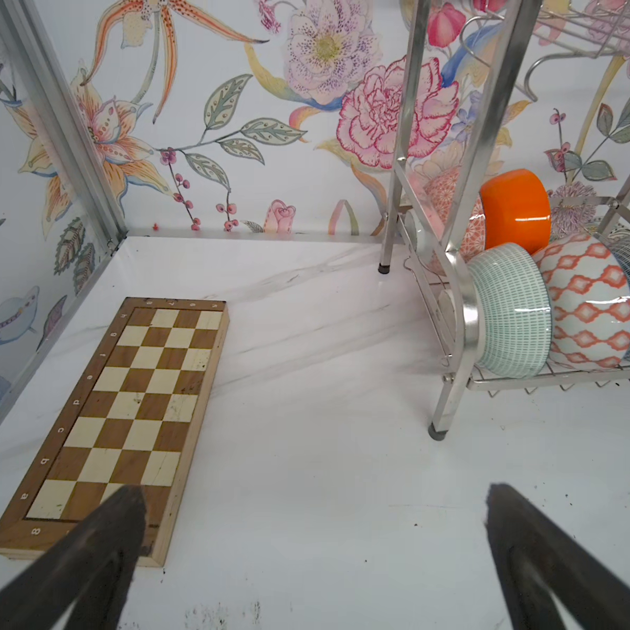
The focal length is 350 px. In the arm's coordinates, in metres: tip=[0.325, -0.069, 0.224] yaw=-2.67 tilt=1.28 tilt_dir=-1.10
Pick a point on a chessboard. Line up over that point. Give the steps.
Chessboard: at (130, 402)
Going straight down, the gripper lands at: (316, 625)
Error right in the image: about -0.171 m
Error up in the image: about 0.144 m
Image right, in the arm's axes = (cos(yaw), sin(yaw)) = (cos(-2.67), sin(-2.67)) = (-0.891, -0.454)
Image up, in the arm's axes = (-sin(yaw), cos(yaw)) = (0.454, -0.891)
Move = error right * image right + error up * image up = -0.171 * (-0.891, -0.454) + 0.144 * (0.454, -0.891) = (0.218, -0.051) m
Goal = tip + move = (0.325, -0.069) + (0.218, -0.051) = (0.543, -0.120) m
Distance to move = sqrt(0.218^2 + (-0.051)^2) = 0.224 m
Lined up already (within 0.02 m)? 0.224 >= 0.02, so no
